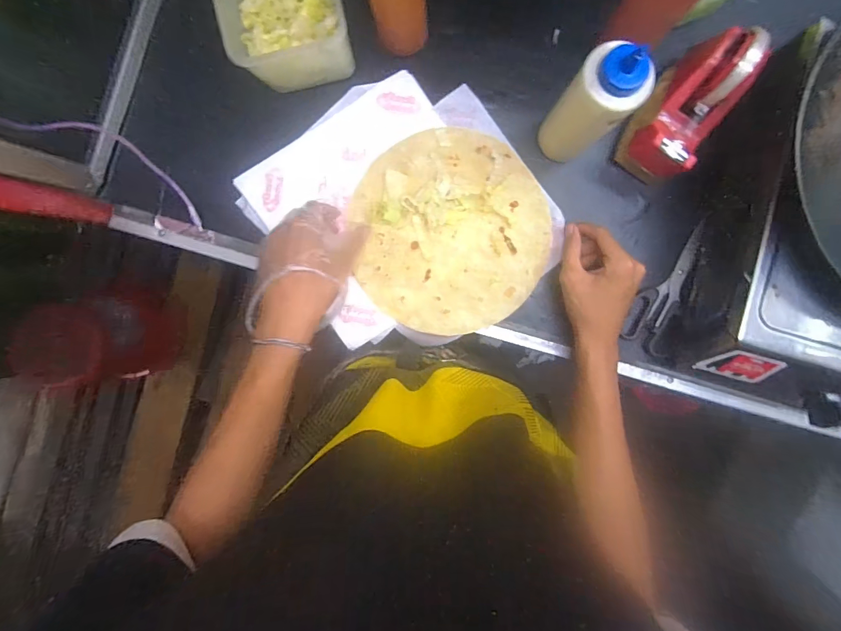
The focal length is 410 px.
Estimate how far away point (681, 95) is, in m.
0.423
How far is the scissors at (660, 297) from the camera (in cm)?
51.8
